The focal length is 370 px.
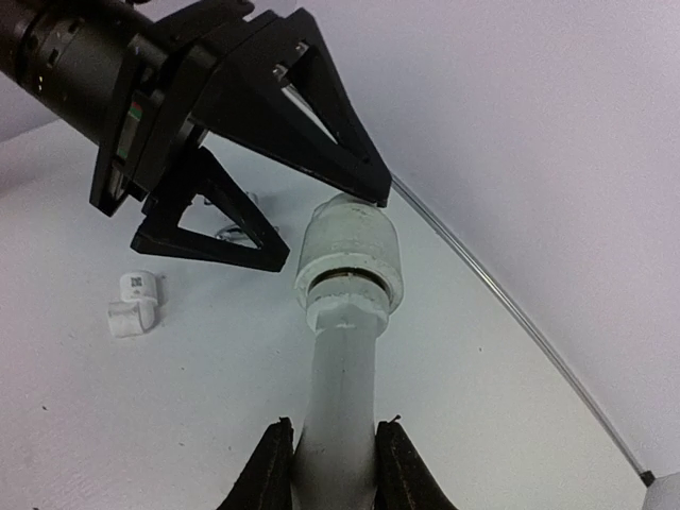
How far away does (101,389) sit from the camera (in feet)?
0.913

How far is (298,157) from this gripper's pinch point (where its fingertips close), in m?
0.086

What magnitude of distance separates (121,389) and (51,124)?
1.395 ft

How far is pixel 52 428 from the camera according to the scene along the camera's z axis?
238 mm

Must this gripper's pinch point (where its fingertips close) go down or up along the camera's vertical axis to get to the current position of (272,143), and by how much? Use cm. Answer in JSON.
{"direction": "up", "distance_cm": 8.5}

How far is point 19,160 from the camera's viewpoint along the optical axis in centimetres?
37.2

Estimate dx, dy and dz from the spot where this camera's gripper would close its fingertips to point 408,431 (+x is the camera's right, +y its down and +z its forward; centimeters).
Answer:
(7.9, 13.6, 26.0)

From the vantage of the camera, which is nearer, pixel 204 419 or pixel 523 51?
pixel 204 419

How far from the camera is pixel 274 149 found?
109mm

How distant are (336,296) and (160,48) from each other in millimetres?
91

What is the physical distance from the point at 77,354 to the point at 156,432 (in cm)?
10.9

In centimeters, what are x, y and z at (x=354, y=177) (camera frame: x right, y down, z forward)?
(0.8, -2.7, 12.6)

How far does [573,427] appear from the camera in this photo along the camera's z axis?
420 millimetres

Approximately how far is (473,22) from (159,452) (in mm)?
624

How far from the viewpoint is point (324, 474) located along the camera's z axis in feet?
0.236

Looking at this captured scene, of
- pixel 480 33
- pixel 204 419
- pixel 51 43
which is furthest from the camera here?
pixel 480 33

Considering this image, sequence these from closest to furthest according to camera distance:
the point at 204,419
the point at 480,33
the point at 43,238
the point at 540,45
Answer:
the point at 204,419, the point at 43,238, the point at 540,45, the point at 480,33

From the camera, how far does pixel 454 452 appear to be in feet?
1.163

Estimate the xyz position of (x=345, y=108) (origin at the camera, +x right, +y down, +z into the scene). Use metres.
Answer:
(0.005, -0.056, 0.133)

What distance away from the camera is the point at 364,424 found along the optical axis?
0.083m

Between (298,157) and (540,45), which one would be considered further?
(540,45)

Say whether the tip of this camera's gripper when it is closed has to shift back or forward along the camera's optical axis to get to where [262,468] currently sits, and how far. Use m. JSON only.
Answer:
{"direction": "back", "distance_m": 0.024}

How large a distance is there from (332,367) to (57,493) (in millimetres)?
318

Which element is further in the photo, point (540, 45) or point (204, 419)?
point (540, 45)

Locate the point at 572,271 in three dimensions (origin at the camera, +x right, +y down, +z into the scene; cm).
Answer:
(35.1, 2.3, 45.8)

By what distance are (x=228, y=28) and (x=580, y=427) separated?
0.620 m

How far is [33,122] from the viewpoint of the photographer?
0.412 meters
